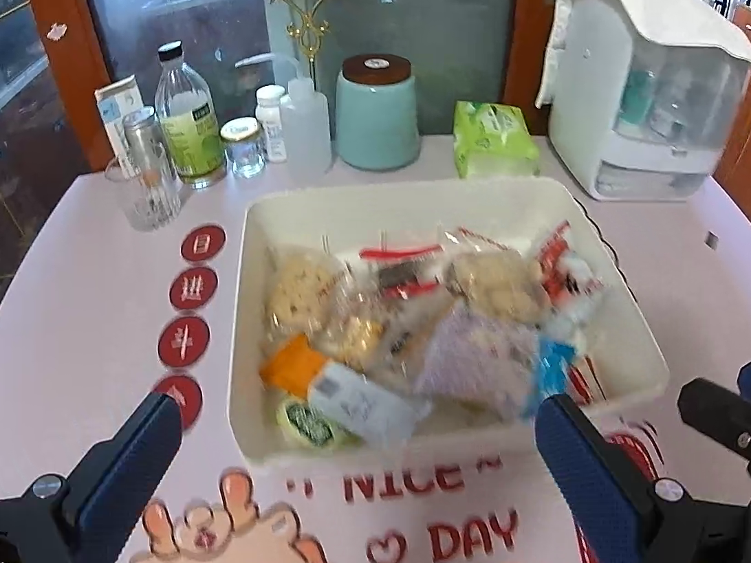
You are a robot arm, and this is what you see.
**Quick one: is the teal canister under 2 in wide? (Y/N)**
N

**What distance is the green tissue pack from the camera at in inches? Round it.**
19 in

